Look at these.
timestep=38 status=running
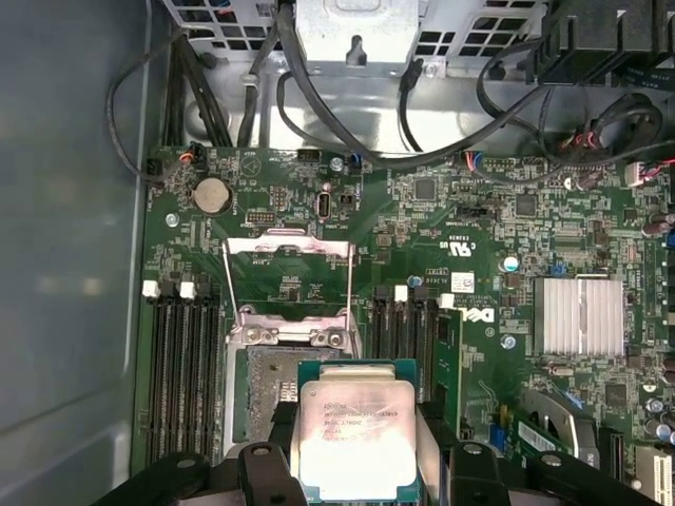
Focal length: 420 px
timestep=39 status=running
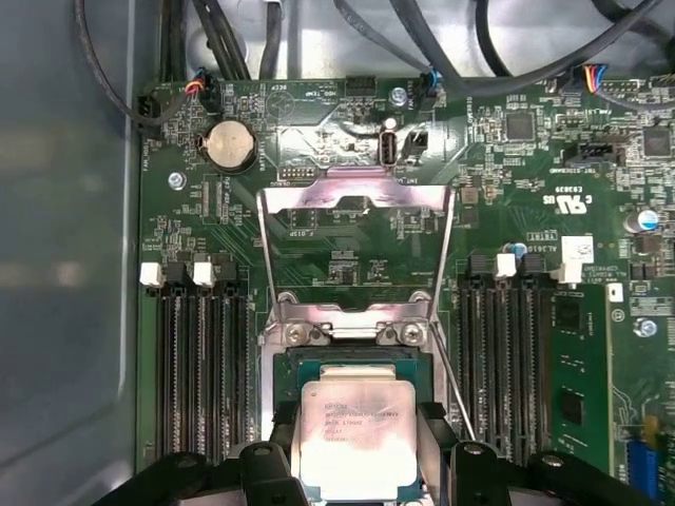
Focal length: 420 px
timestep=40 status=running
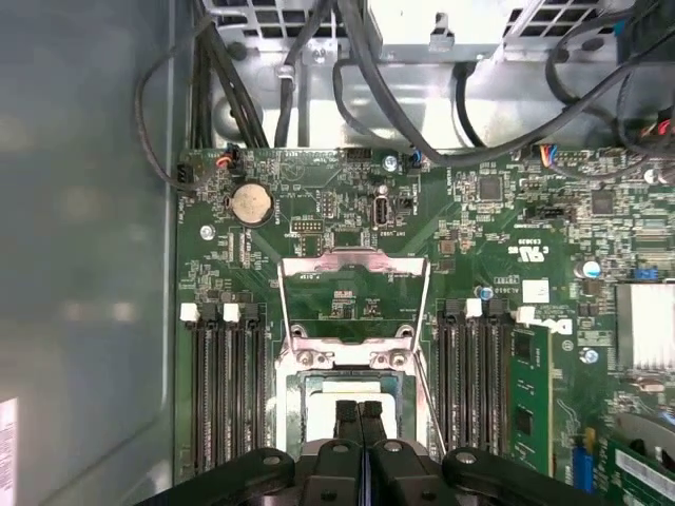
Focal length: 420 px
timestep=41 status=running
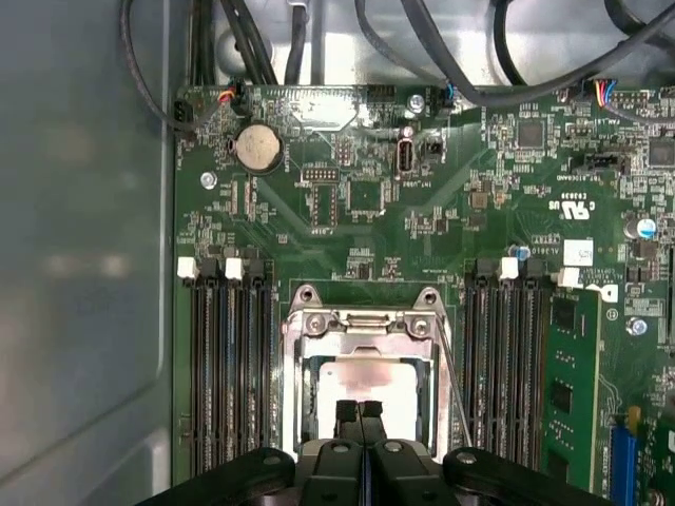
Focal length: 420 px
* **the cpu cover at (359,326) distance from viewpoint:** 0.18 m
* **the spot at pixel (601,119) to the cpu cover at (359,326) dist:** 0.14 m
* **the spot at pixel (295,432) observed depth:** 0.19 m
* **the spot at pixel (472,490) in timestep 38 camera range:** 0.09 m
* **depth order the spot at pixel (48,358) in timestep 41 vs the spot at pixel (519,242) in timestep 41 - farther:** The spot at pixel (519,242) in timestep 41
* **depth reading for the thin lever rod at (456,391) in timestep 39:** 0.17 m
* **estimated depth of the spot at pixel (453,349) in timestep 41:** 0.19 m
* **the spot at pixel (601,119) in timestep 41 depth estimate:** 0.19 m
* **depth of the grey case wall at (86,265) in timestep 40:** 0.14 m
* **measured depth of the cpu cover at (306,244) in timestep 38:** 0.24 m
